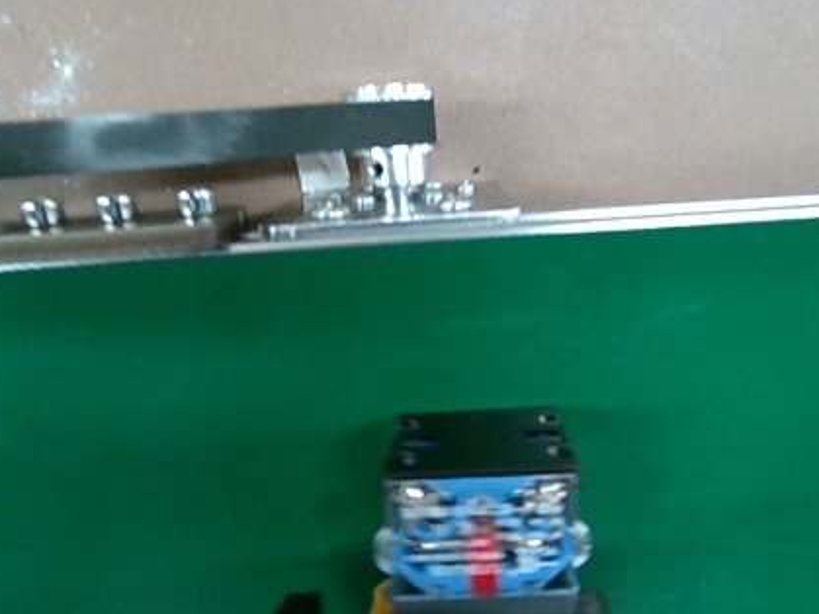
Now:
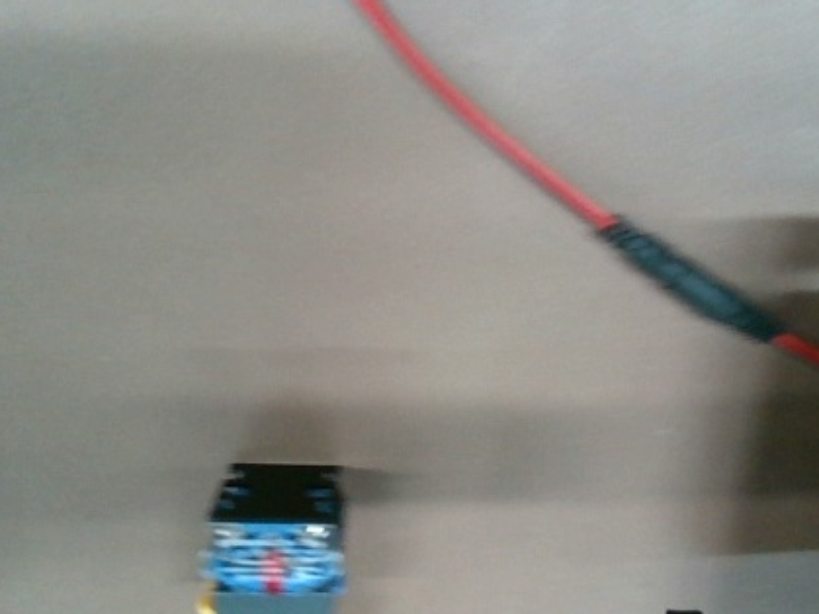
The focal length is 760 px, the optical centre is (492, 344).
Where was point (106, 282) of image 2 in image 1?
out of view
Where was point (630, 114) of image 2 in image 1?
out of view
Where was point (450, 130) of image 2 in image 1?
out of view
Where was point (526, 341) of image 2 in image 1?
out of view
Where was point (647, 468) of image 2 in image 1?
out of view
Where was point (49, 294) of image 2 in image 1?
out of view
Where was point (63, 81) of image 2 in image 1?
out of view
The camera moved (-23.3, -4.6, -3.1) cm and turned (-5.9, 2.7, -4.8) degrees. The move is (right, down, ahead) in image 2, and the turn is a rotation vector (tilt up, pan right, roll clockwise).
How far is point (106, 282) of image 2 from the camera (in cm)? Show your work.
Match in image 1: out of view, so can't triangulate
Depth ≈ 19.6 cm
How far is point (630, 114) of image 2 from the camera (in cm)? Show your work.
Match in image 1: out of view, so can't triangulate
Depth ≈ 19.3 cm
